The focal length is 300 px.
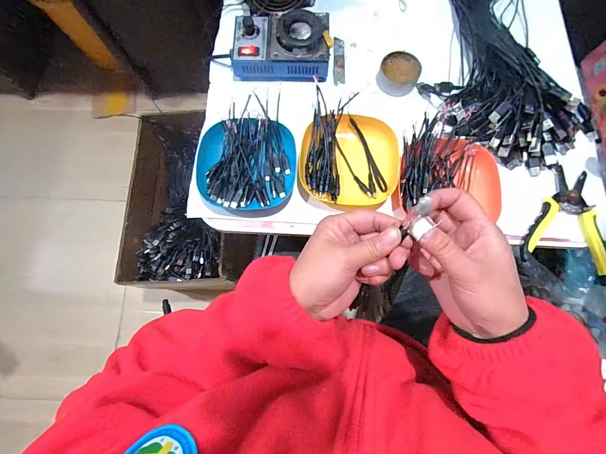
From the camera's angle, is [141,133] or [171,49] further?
[171,49]

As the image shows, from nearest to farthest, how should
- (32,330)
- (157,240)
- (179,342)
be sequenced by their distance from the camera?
(179,342) < (157,240) < (32,330)

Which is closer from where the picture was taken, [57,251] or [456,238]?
[456,238]

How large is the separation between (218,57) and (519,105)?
45.8 cm

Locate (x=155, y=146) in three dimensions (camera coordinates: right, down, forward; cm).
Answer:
(-39.4, -21.5, 80.1)

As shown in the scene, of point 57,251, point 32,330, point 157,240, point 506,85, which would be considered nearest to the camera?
point 506,85

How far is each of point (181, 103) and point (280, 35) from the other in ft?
2.72

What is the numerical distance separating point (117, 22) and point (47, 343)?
966mm

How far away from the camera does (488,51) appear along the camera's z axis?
45.7 cm

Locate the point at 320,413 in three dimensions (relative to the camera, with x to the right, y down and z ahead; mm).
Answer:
(13, 145, 234)

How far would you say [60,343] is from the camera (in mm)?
897

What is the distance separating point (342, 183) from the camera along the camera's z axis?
43.7 cm

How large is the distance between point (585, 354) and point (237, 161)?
1.369 ft

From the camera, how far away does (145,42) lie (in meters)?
0.96

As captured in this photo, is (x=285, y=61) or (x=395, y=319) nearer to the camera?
(x=285, y=61)

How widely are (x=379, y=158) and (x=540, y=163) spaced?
0.24m

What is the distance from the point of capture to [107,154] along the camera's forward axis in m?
1.08

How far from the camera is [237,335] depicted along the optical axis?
26.8 centimetres

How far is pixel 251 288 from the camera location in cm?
27.6

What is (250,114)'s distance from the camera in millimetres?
437

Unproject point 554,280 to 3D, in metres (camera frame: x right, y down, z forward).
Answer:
(0.570, 0.122, 0.682)

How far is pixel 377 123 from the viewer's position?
0.44m

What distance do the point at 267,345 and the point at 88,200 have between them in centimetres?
110.5
